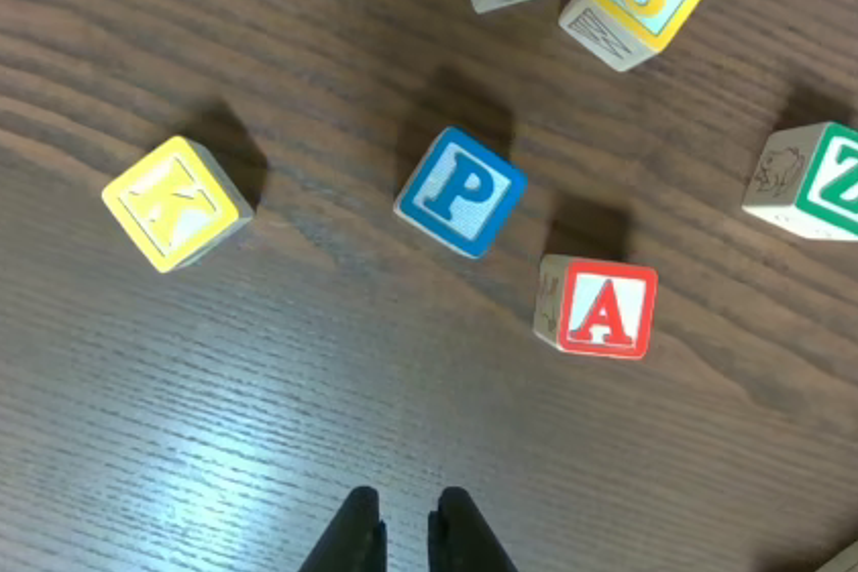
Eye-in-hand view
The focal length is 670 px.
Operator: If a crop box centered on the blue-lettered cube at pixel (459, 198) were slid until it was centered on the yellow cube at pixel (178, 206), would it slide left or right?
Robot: Left.
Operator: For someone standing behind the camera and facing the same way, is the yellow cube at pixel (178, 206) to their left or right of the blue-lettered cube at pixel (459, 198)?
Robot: Left.
